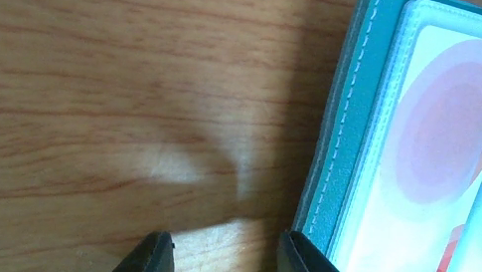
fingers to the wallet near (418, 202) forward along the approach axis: 1.5 centimetres.
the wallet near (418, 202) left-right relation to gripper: Right.
